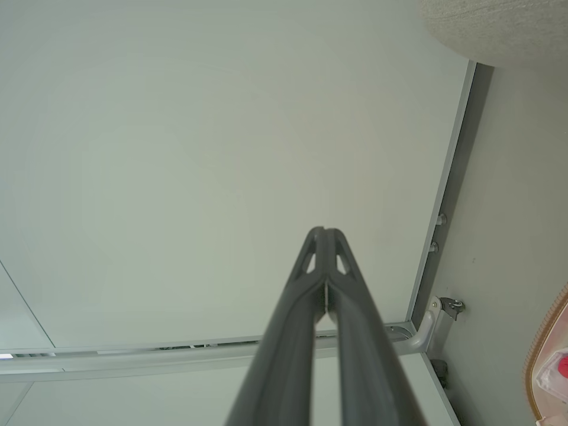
### I need the depth offset of the spot at pixel [139, 272] relative to the spot at pixel [322, 125], please. Report lengths in centimeters. Number only.
16.0

### I need the depth offset of the spot at pixel [420, 383] relative to the spot at pixel [32, 75], please. Report lengths in centimeters. Number only.
15.2

### I need the depth offset of the spot at pixel [179, 307] relative to the spot at pixel [503, 267], please. Report lengths in centimeters. Number only.
27.7

### distance camera the spot at pixel [67, 170]
Report lengths in centimeters. Number only.
66.1

